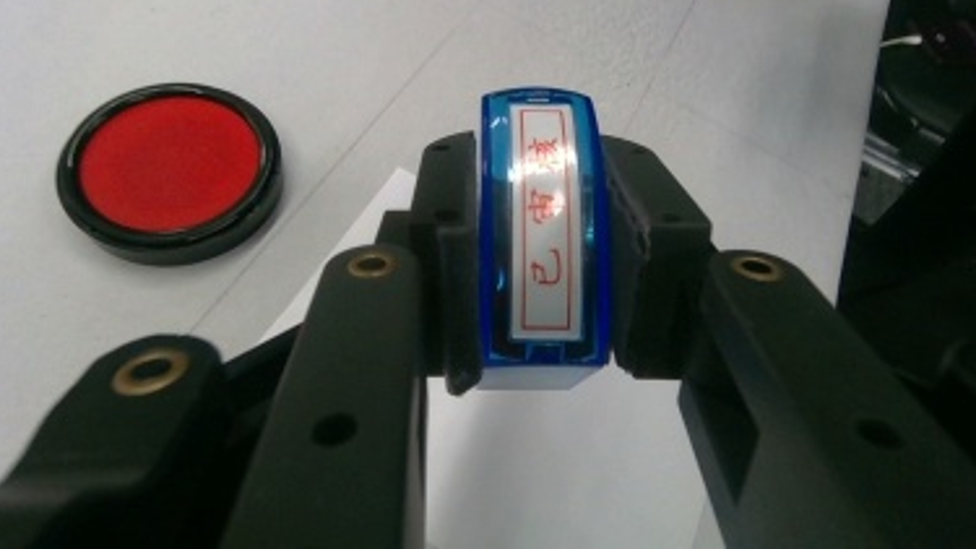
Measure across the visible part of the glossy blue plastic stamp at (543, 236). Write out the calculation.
Physical size ≈ 5.5 cm
Endpoints: (543, 89), (543, 386)
Apparent size = 386 − 89 = 297 px
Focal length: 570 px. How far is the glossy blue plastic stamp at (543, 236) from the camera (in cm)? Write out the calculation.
Distance from the camera = focal length × physical size ÷ apparent size = 570 × 5.5 ÷ 297 = 10.6 cm
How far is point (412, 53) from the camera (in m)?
0.251
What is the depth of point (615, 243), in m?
0.096
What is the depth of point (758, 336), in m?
0.065
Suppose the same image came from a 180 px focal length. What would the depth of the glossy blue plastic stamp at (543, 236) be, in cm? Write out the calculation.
Distance from the camera = focal length × physical size ÷ apparent size = 180 × 5.5 ÷ 297 = 3.3 cm
